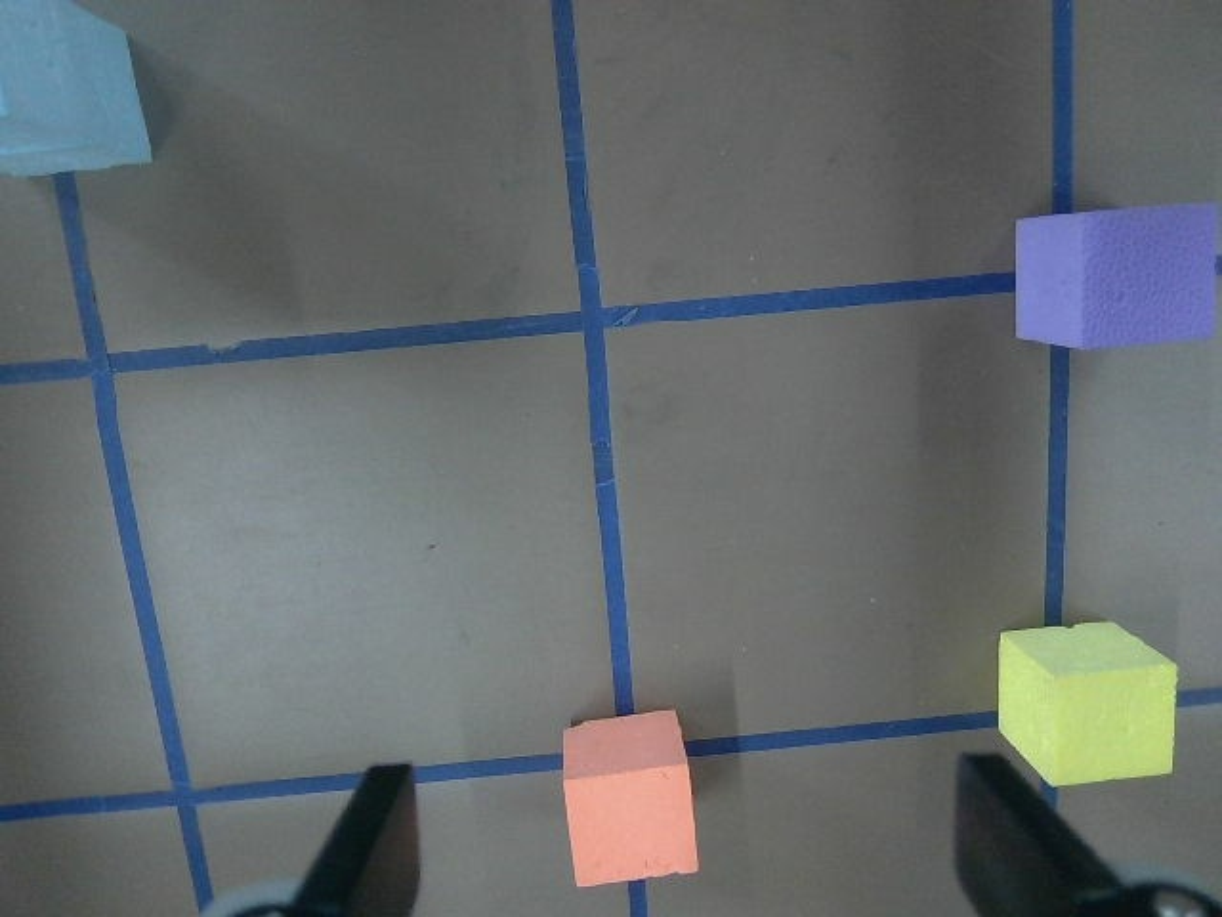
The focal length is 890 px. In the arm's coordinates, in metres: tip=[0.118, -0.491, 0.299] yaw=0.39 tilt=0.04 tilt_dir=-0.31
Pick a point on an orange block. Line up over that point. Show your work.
Orange block: at (625, 763)
Going straight down, the gripper lands at: (620, 490)
Offset right in the picture: about -0.002 m
Offset up in the picture: about -0.128 m
Picture right, in the arm's axes = (cos(yaw), sin(yaw)) = (cos(0.39), sin(0.39)) = (0.925, 0.380)
Picture up, in the arm's axes = (-sin(yaw), cos(yaw)) = (-0.380, 0.925)
Move = offset right * picture right + offset up * picture up = -0.002 * (0.925, 0.380) + (-0.128) * (-0.380, 0.925) = (0.047, -0.119) m
Target = tip + move = (0.118, -0.491) + (0.047, -0.119) = (0.165, -0.610) m
Length of the move = sqrt(0.047^2 + (-0.119)^2) = 0.128 m
Lined up already (within 0.02 m)? 0.128 >= 0.02, so no
